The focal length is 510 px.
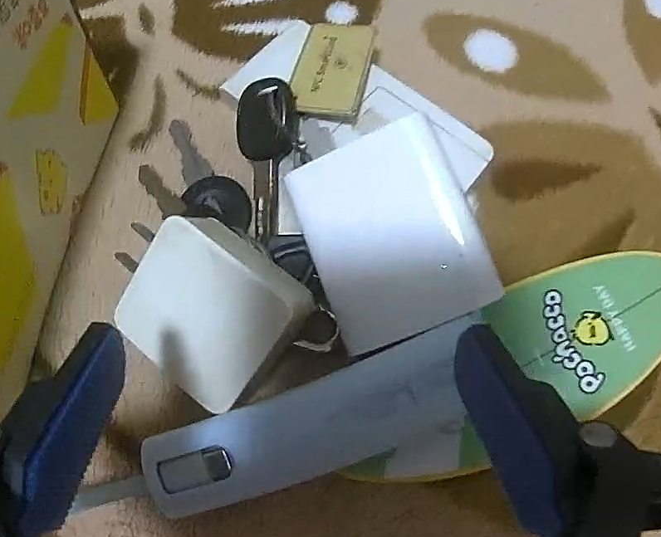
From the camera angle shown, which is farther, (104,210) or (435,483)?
(104,210)

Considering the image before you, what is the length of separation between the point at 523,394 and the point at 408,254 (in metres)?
0.066

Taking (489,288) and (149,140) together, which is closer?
(489,288)

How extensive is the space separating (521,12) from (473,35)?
3.5 centimetres

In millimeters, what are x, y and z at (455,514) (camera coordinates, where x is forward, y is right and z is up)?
(144, 39, -77)

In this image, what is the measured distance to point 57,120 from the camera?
171 mm

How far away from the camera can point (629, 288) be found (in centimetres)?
16.0

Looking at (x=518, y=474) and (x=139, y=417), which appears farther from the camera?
(x=139, y=417)

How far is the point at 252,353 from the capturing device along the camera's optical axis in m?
0.144

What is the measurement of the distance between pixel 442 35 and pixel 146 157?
0.148m

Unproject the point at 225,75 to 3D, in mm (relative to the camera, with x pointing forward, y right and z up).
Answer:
(221, -48, 88)

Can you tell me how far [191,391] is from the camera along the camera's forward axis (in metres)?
0.150

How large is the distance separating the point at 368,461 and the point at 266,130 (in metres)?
0.119

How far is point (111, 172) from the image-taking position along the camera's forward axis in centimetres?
20.7

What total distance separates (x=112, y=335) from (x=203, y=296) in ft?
0.145

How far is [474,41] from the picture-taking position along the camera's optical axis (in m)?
0.219

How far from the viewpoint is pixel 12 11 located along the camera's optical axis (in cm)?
12.7

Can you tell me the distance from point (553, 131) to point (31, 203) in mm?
208

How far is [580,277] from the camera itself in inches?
6.54

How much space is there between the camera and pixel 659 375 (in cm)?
15.2

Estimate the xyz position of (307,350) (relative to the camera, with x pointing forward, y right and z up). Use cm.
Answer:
(16.9, -0.7, -2.7)

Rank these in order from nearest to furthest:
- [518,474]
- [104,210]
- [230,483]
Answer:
1. [518,474]
2. [230,483]
3. [104,210]

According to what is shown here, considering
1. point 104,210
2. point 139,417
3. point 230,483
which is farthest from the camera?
point 104,210
